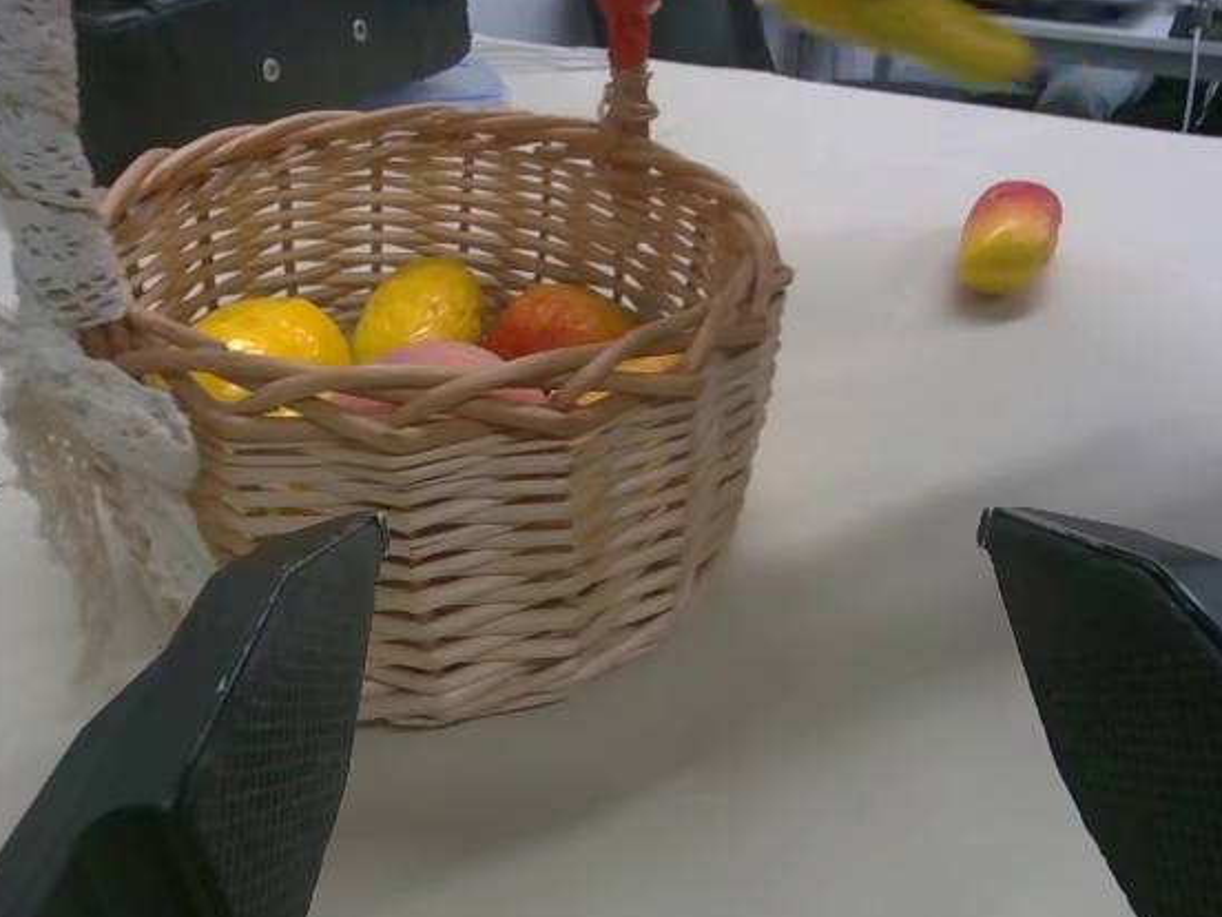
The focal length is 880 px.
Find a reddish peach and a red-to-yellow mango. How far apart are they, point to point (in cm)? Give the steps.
Reddish peach: pixel (563, 317), depth ≈ 31.6 cm
Red-to-yellow mango: pixel (1012, 235), depth ≈ 42.3 cm
Difference in the image plane ≈ 22.6 cm
Depth difference = 42.3 - 31.6 = 10.7 cm
Distance = √(difference in the image plane² + depth difference²) = √(22.6² + 10.7²) = 25.0 cm
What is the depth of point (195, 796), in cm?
5.7
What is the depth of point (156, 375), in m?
0.18
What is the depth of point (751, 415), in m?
0.23
